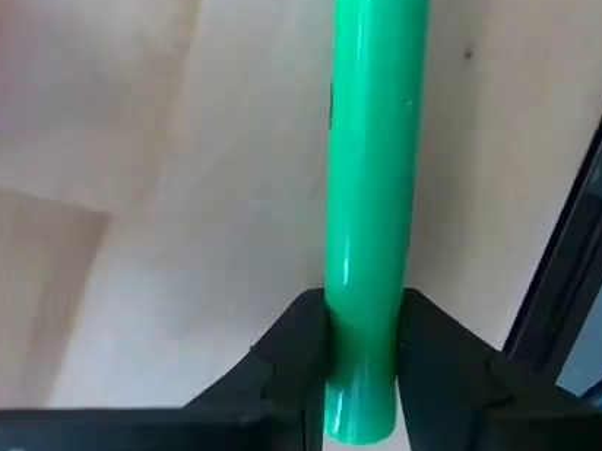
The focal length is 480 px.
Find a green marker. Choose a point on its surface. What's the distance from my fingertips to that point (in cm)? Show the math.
Where the fingertips would meet: pixel (365, 316), depth ≈ 11.0 cm
Green marker: pixel (382, 10), depth ≈ 6.8 cm
Ahead = object depth - fingertip depth = 6.8 - 11.0 = -4.2 cm
Right of the fingertips ≈ -0.1 cm
Down from the fingertips ≈ -5.1 cm
Straight-line distance = √(ahead² + right² + down²) = √((-4.2)² + (-0.1)² + (-5.1)²) = 6.6 cm
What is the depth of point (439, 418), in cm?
7.0
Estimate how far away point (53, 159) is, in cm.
7.1
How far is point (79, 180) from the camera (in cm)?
7.2
